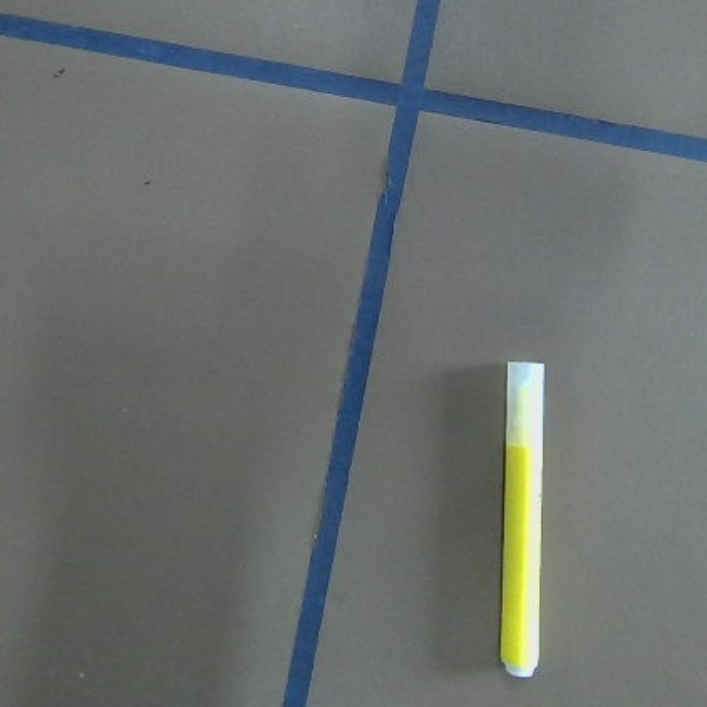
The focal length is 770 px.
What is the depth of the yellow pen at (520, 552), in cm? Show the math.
Physical size ≈ 13.4 cm
Opposite edges: (518, 676), (525, 362)
Apparent size = sqrt((525 - 518)^2 + (676 - 362)^2) = 314 px
Distance from the camera = focal length * physical size / apparent size = 770 * 13.4 / 314 = 32.9 cm
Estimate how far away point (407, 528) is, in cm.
34.5
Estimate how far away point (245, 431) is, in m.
0.348
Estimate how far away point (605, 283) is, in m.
0.349
